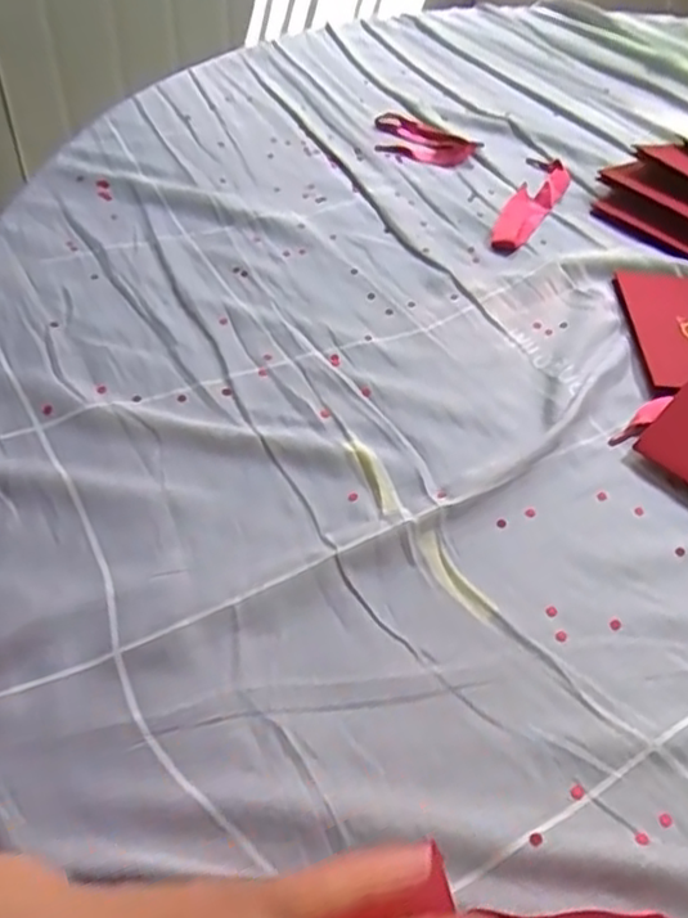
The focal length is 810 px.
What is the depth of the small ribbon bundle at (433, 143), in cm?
76.8
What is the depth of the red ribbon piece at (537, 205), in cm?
71.0
